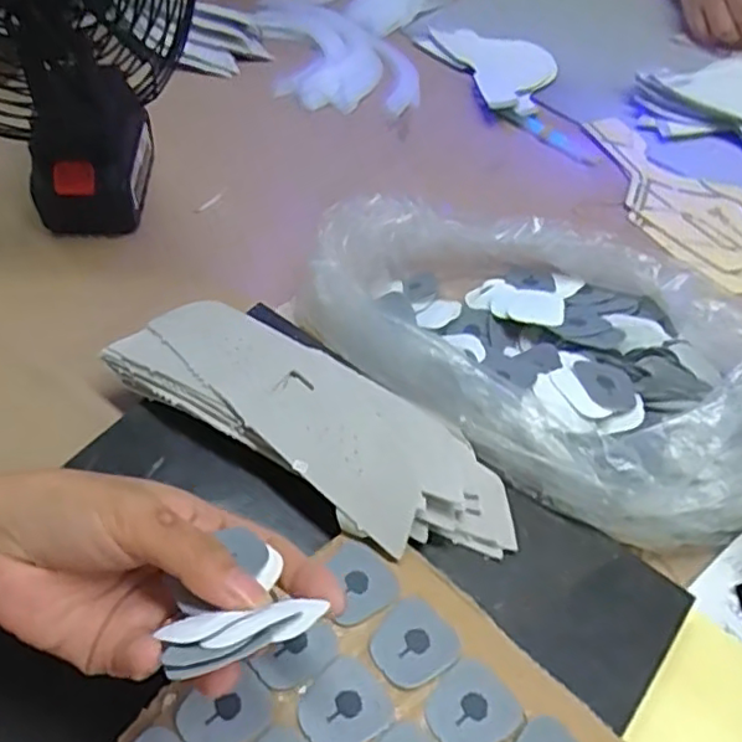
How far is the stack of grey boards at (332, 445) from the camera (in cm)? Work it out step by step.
Opposite edges: (157, 316), (516, 551)
Actual size ~ 24.0 cm
Size in pixels = sqrt((516 - 157)**2 + (551 - 316)**2) = 429 px
Focal length ~ 700 px
Depth = focal length * actual size / size in pixels = 700 * 24.0 / 429 = 39.2 cm
